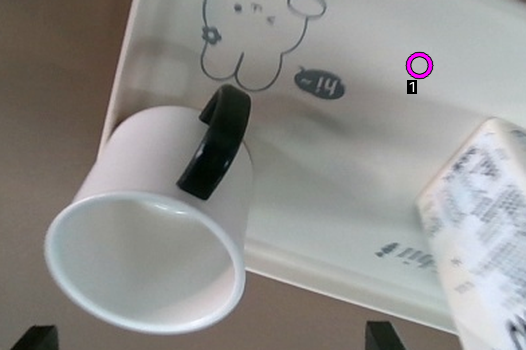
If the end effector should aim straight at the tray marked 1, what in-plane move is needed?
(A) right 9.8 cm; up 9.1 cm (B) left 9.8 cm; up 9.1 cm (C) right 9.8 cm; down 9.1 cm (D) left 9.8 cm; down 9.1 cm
(A)
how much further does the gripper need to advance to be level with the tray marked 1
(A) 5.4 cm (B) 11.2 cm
(B)
